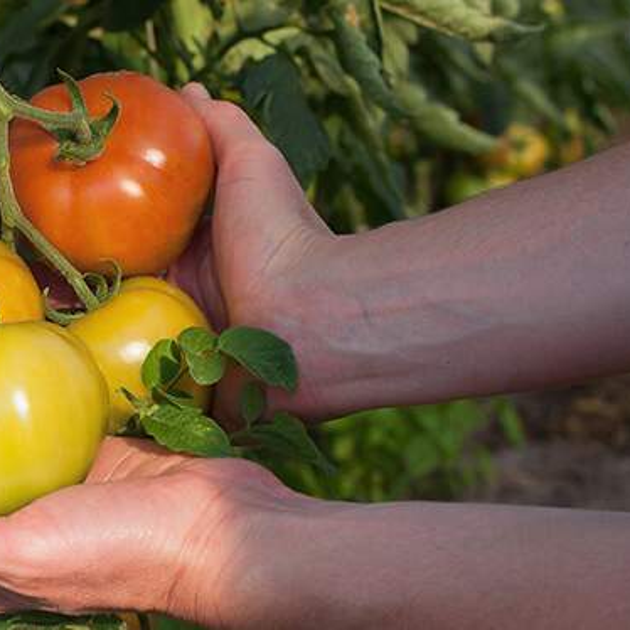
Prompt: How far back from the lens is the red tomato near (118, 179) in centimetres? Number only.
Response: 79.9

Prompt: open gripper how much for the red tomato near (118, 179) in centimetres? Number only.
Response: 7.7

